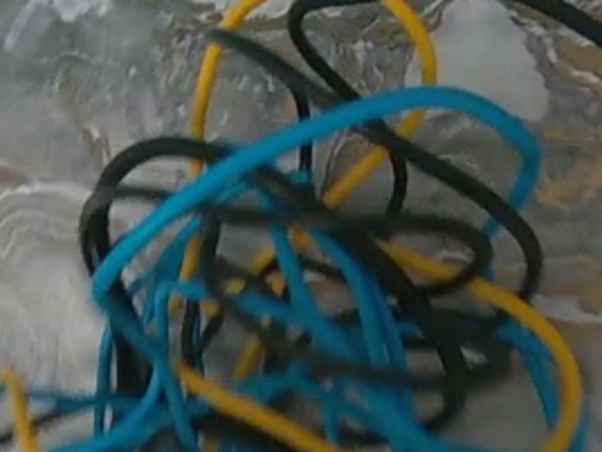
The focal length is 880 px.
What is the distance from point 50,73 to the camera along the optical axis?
16.9 cm

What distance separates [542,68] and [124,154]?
0.066 m

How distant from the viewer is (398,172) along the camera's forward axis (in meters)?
0.131

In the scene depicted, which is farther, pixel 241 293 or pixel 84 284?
pixel 84 284

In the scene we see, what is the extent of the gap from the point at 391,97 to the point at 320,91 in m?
0.020

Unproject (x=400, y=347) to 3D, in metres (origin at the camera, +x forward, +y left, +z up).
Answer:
(0.119, -0.014, -0.017)

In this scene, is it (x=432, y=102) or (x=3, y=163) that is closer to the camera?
(x=432, y=102)

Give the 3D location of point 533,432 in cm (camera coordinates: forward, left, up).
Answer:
(11.8, -3.2, -2.8)

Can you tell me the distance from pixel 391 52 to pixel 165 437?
0.067 metres

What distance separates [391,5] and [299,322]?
5.0 cm

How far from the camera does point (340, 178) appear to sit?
13.6 cm

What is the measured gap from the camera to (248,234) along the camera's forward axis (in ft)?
0.463

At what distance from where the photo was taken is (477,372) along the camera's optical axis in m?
0.120

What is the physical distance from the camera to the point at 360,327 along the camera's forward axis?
0.400 feet

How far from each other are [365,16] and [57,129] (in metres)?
0.064

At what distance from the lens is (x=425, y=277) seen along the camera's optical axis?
0.124 metres

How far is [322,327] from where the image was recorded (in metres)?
0.120

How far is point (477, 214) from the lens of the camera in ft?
0.411

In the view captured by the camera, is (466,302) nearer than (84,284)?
Yes

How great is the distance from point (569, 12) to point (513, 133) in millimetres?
18

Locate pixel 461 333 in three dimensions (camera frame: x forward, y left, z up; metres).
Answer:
(0.118, -0.022, -0.015)
